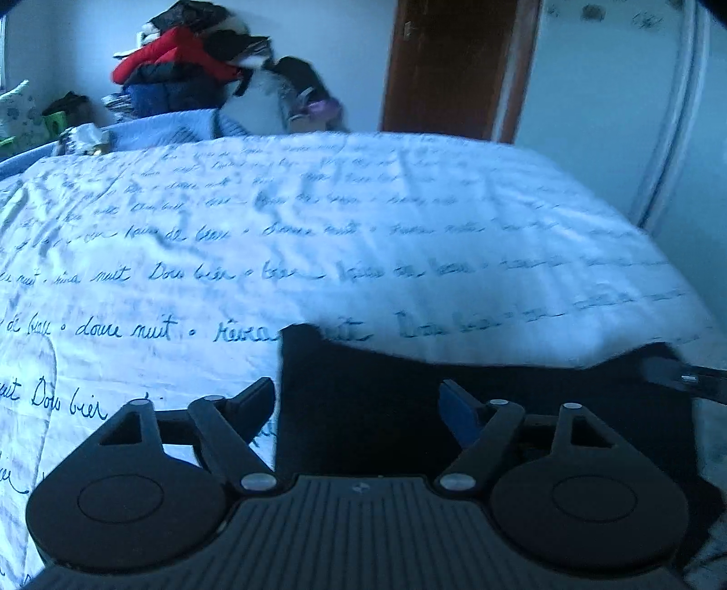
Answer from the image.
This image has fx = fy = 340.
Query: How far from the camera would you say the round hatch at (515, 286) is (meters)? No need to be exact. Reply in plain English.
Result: I'd need a view that shows the round hatch, and this one doesn't.
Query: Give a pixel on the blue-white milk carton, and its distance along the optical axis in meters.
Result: I can't answer that: there isn't a blue-white milk carton in the photo.
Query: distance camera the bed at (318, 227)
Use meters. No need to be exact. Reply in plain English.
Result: I'd say 0.32 metres.
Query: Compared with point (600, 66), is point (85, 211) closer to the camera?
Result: Yes
